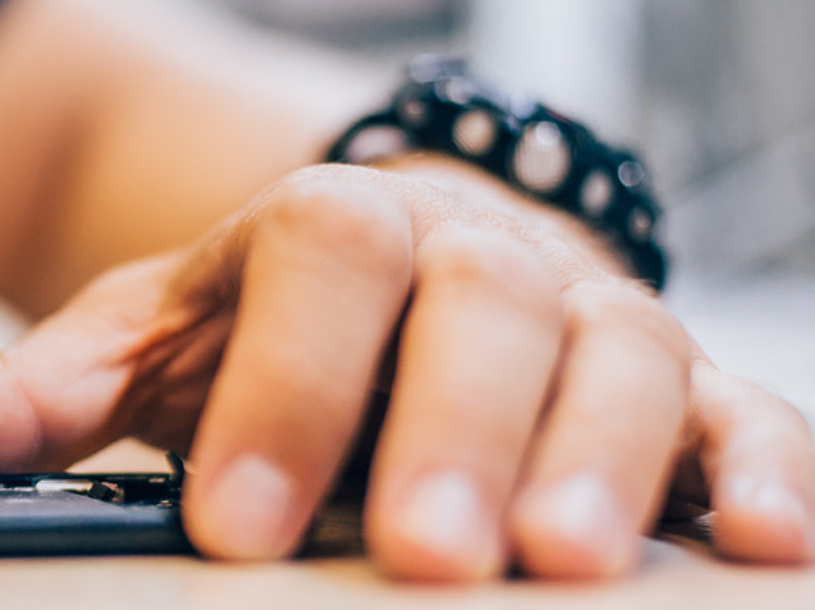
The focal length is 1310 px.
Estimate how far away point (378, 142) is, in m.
0.265
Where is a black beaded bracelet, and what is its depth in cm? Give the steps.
Location: (516, 155)
Edges: (394, 99), (656, 217)
Size in the image = sqrt((656 - 394)^2 + (217 - 99)^2) = 287 px
True size ≈ 5.5 cm
Distance from the camera = focal length * true size / size in the image = 1310 * 5.5 / 287 = 25.1 cm
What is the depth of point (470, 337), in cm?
13.2
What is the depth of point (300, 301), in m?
0.137
